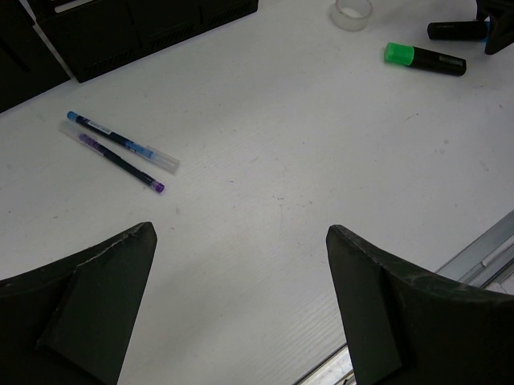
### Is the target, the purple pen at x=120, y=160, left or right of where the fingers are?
My answer: left.

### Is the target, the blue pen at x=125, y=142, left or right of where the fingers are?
My answer: left.

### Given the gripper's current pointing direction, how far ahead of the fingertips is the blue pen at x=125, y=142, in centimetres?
I'd say 18.3 cm.

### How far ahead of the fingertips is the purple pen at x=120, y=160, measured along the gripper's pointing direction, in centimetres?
The purple pen at x=120, y=160: 16.4 cm.

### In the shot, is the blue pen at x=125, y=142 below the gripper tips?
No.

